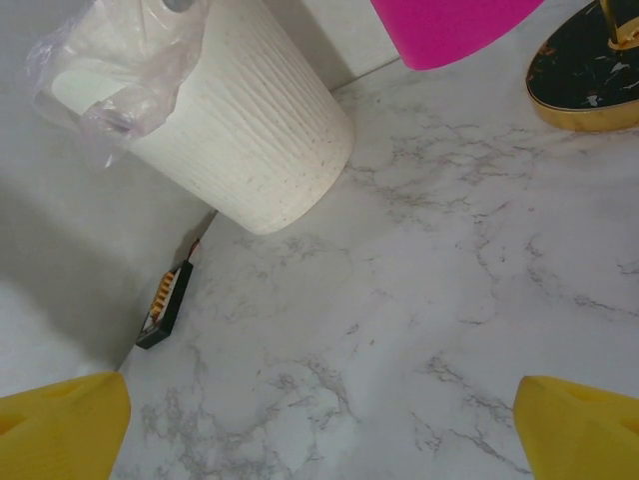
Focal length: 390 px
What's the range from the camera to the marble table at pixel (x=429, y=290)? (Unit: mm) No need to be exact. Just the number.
301

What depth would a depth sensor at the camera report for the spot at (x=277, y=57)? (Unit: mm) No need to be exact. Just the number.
436

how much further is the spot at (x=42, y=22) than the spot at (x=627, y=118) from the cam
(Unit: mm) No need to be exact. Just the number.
377

